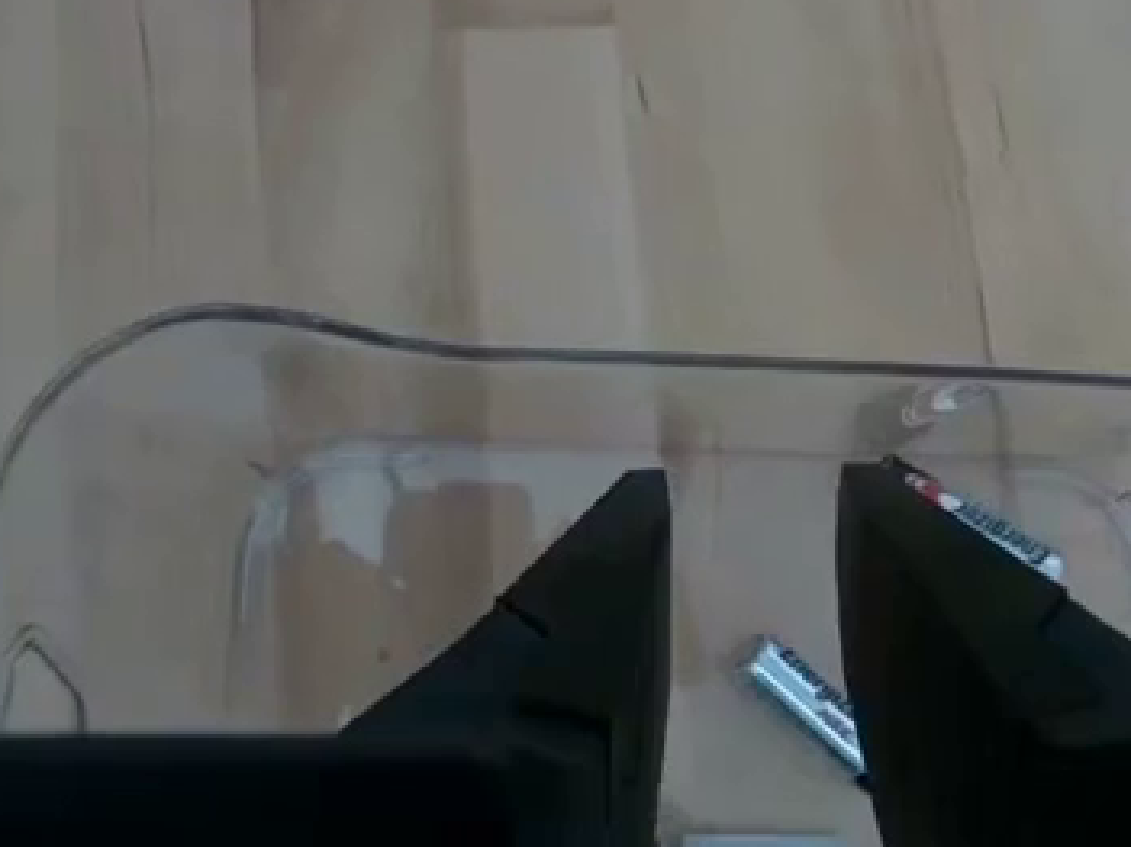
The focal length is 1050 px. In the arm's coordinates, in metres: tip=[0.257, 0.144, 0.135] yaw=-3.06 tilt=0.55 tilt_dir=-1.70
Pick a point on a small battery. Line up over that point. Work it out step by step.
Small battery: at (784, 674)
Where the gripper would land: (602, 507)
Error right in the image ≈ 0.040 m
Error up in the image ≈ -0.037 m
Image right, in the arm's axes = (cos(yaw), sin(yaw)) = (cos(-3.06), sin(-3.06)) = (-0.997, -0.082)
Image up, in the arm's axes = (-sin(yaw), cos(yaw)) = (0.082, -0.997)
Move = error right × image right + error up × image up = 0.040 × (-0.997, -0.082) + (-0.037) × (0.082, -0.997) = (-0.043, 0.034) m
New position = tip + move = (0.257, 0.144) + (-0.043, 0.034) = (0.214, 0.178) m
Length of the move = √((-0.043)² + 0.034²) = 0.055 m
Lined up to begin with (within 0.02 m)? 0.055 ≥ 0.02, so no
